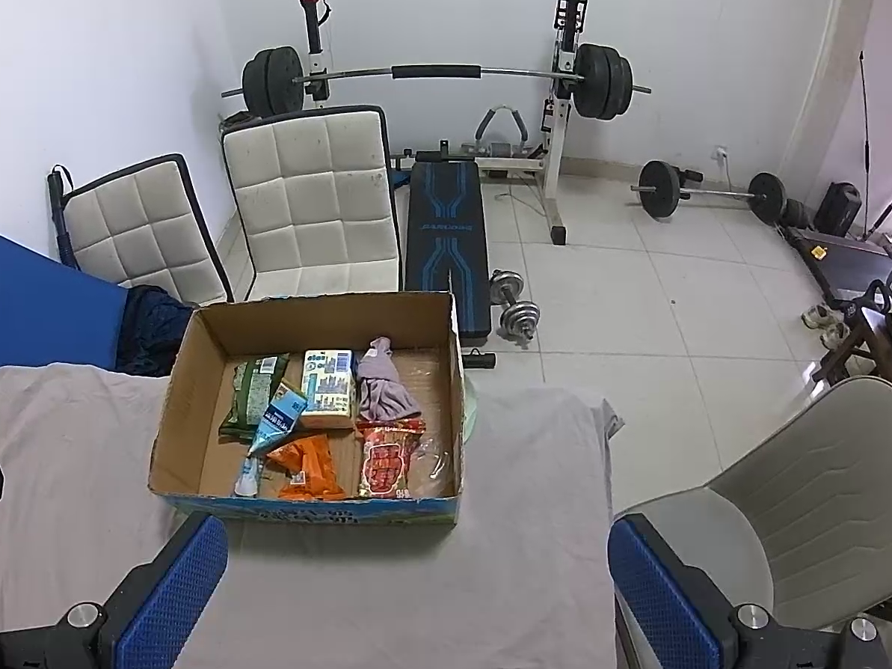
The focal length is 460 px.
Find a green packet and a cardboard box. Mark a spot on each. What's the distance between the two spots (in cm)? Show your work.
Green packet: pixel (255, 380), depth ≈ 56.5 cm
Cardboard box: pixel (193, 465), depth ≈ 52.4 cm
Gap in the image plane ≈ 12.9 cm
Depth gap = 56.5 - 52.4 = 4.1 cm
Straight-line distance = √(gap in the image plane² + depth gap²) = √(12.9² + 4.1²) = 13.5 cm
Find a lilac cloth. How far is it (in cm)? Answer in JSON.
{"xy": [383, 397], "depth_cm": 54.3}
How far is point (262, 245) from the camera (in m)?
1.141
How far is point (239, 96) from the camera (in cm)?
182.0
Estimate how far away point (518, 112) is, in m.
1.835
